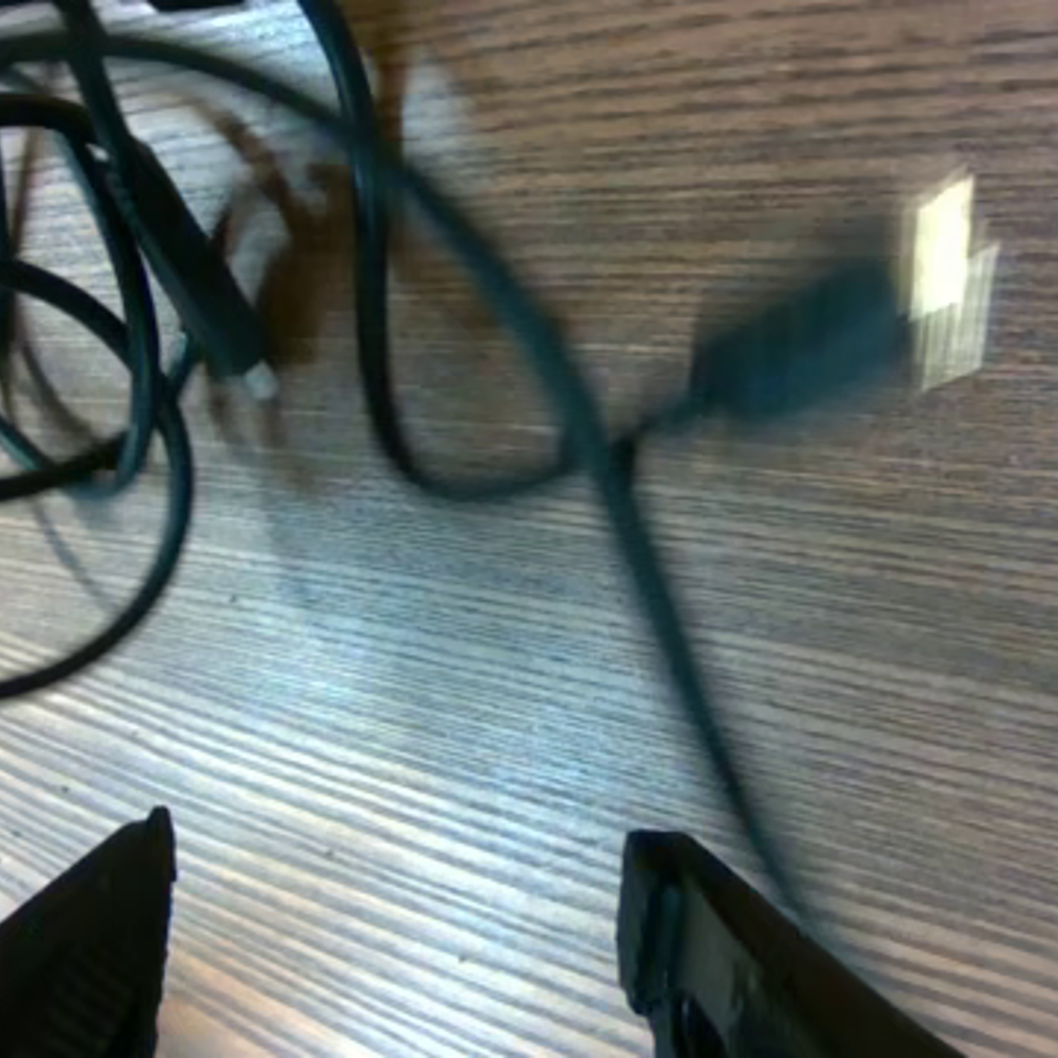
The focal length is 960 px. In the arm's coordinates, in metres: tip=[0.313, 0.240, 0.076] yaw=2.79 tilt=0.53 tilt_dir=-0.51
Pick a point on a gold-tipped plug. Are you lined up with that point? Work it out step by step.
Gold-tipped plug: pixel (953, 254)
Spot straight below the gripper: (666, 580)
Gap right in the image ≈ 0.035 m
Gap up in the image ≈ 0.056 m
Image right, in the arm's axes = (cos(yaw), sin(yaw)) = (cos(2.79), sin(2.79)) = (-0.939, 0.344)
Image up, in the arm's axes = (-sin(yaw), cos(yaw)) = (-0.344, -0.939)
Move = gap right * image right + gap up * image up = 0.035 * (-0.939, 0.344) + 0.056 * (-0.344, -0.939) = (-0.052, -0.041) m
Target = tip + move = (0.313, 0.240) + (-0.052, -0.041) = (0.261, 0.199) m
Distance to move = sqrt((-0.052)^2 + (-0.041)^2) = 0.066 m
Lined up (within 0.02 m)? 0.066 >= 0.02, so no
